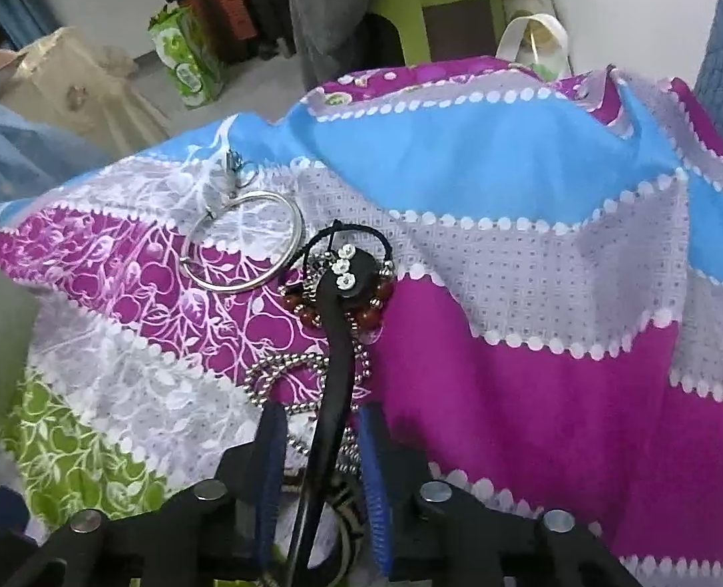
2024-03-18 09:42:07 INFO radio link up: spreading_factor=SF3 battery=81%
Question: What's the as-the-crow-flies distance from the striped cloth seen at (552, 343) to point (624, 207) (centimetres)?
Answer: 5.9 cm

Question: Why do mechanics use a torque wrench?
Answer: It lets them tighten a bolt to a set torque so it is neither too loose nor too tight.

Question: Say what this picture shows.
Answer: A gripper is positioned around a long black stick-like item with sparkly decorations, among some jewellery on a colourful cloth.

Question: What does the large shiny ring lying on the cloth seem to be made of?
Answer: Silver-coloured metal

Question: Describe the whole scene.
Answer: A patterned cloth in magenta, blue, grey, white and green is spread out, with a ring, beaded jewellery and a long black item on it. Dark gripper jaws reach in from the bottom. Behind the cloth are a floor, a green patterned bag and other household things.

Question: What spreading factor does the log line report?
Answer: SF3

